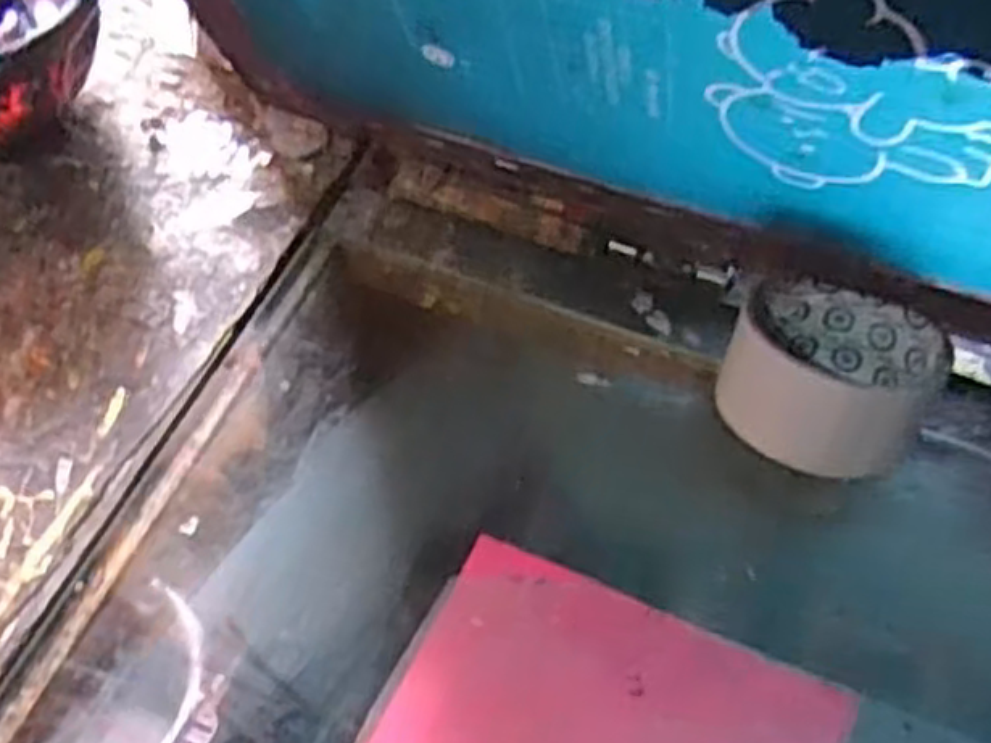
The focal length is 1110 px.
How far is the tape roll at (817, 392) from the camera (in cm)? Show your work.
Endpoints: (728, 342), (928, 411)
Physical span ≈ 9.1 cm
Apparent span = √((928 - 728)² + (411 - 342)²) = 212 px
Depth = focal length × physical span / apparent span = 1110 × 9.1 / 212 = 47.6 cm
